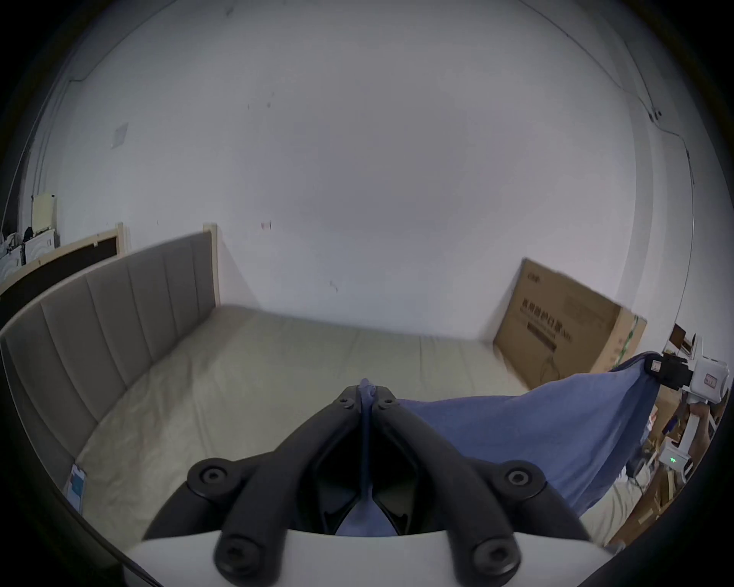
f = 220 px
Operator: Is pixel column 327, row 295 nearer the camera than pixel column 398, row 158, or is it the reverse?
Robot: Pixel column 398, row 158 sits closer.
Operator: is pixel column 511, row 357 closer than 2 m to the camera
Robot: yes
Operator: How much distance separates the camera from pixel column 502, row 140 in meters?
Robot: Roughly 0.71 m.
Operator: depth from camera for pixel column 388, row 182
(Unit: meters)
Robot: It's about 0.80 m away.
